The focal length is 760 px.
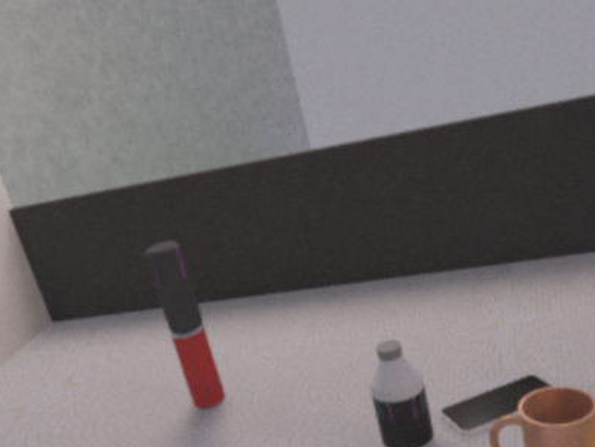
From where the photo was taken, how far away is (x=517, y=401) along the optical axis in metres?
0.981

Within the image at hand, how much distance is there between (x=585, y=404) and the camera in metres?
0.803

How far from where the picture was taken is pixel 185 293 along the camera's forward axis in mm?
1124

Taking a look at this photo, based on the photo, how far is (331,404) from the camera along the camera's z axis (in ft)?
3.605

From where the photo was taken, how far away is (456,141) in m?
1.400

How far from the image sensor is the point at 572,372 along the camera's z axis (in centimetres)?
103.3

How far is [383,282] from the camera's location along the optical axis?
59.36 inches

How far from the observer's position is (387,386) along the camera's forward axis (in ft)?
2.952

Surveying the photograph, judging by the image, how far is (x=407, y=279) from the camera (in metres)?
1.493
